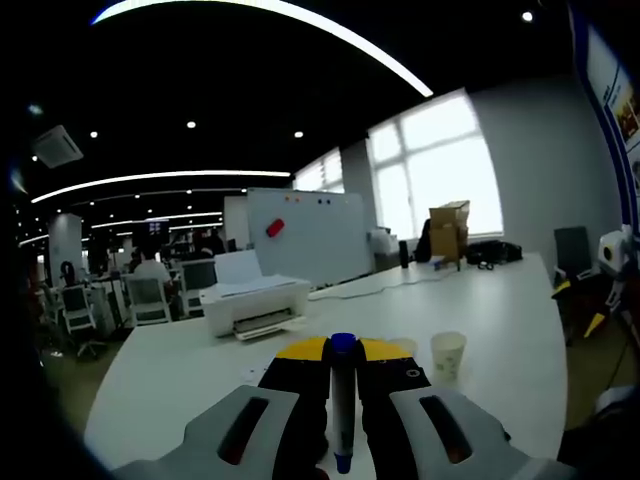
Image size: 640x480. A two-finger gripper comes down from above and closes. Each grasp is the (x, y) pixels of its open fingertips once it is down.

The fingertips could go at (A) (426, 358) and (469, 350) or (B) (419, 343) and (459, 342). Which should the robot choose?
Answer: A

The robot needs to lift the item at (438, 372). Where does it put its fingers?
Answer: [[425, 354], [469, 353]]

